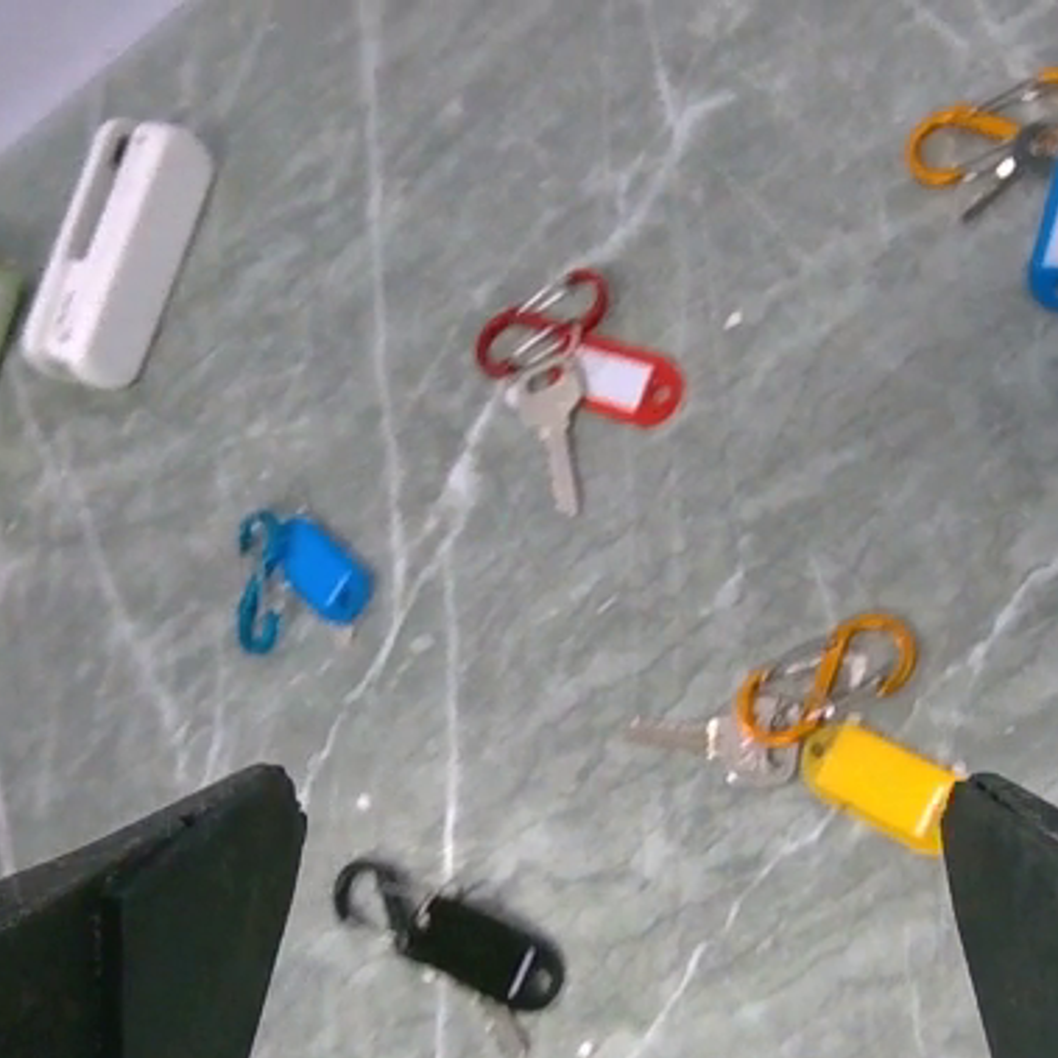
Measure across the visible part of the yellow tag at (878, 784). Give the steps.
True size ≈ 2.2 cm
Edges: (863, 818), (898, 742)
Apparent size = √((898 − 863)² + (818 − 742)²) = 84 px
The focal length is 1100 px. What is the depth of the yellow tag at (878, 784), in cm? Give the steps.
Distance from the camera = focal length × true size / apparent size = 1100 × 2.2 / 84 = 28.8 cm
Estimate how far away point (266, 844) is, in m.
0.137
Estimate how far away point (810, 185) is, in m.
0.332
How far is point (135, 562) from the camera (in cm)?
41.7
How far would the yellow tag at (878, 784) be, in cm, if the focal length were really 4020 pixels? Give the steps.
Distance from the camera = focal length × true size / apparent size = 4020 × 2.2 / 84 = 105.3 cm
